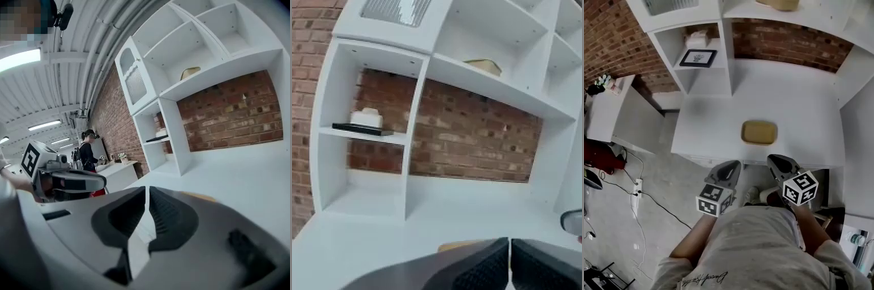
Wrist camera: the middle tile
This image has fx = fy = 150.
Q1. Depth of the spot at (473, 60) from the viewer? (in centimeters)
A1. 54.1 centimeters.

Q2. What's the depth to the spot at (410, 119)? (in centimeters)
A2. 46.3 centimeters.

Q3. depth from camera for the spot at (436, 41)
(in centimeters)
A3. 43.4 centimeters.

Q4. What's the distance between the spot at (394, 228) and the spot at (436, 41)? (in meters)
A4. 0.554 meters.

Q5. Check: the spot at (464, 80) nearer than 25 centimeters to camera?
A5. No.

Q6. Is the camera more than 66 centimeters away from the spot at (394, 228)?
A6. No.

